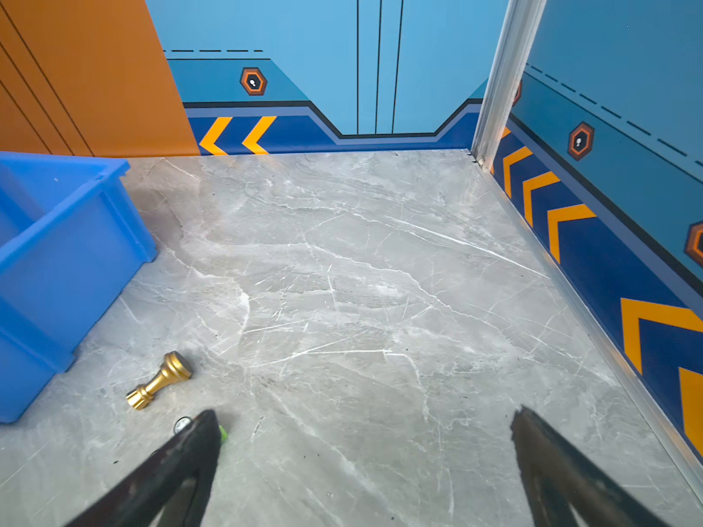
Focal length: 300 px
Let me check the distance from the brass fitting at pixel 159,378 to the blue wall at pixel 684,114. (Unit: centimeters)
53.4
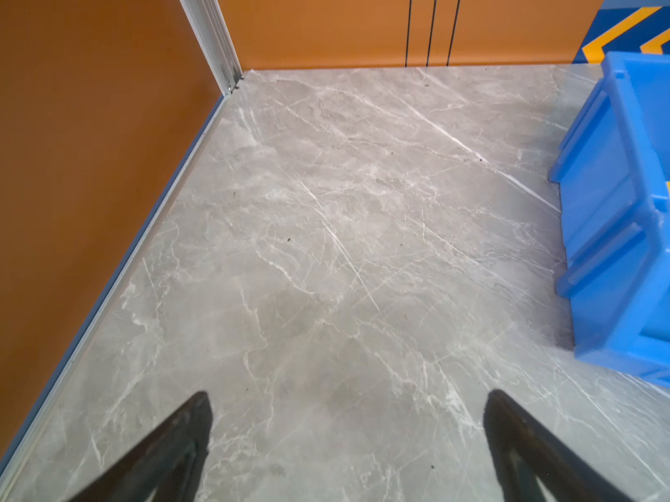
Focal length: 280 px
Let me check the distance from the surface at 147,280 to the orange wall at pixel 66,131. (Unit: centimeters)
16.9
